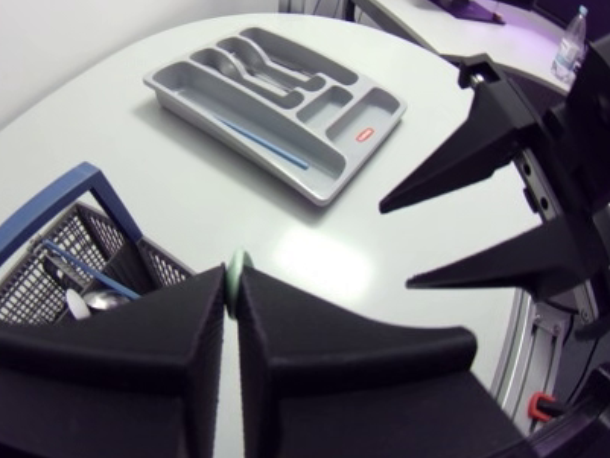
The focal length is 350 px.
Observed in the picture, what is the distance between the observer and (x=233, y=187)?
44.4cm

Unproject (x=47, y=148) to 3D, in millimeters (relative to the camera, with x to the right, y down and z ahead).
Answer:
(-415, -124, 436)

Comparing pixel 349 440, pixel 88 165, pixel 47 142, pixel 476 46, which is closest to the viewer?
pixel 349 440

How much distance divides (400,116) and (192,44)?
0.473m

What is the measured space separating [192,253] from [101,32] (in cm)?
57.1

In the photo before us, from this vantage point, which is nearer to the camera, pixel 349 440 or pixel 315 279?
pixel 349 440

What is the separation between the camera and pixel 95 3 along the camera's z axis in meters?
0.502

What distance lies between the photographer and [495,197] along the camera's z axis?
505 mm

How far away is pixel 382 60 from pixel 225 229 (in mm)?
546

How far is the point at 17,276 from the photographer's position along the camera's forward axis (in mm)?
218

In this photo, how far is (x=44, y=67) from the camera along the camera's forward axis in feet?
1.582

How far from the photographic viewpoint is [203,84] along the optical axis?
52.2 centimetres

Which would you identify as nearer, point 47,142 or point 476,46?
point 47,142

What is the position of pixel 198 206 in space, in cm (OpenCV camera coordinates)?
(-13.4, -2.8, 42.1)

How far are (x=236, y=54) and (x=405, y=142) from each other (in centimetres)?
35.9

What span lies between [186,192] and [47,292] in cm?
22.2

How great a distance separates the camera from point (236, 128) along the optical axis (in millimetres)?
505

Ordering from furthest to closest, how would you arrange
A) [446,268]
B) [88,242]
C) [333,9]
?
[333,9]
[88,242]
[446,268]

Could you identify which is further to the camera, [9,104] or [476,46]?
[476,46]

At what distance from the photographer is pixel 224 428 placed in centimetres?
28.7

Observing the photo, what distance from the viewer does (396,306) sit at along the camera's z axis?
383 mm

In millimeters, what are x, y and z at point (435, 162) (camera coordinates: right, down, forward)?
(60, -28, 147)

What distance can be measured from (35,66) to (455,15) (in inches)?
51.31
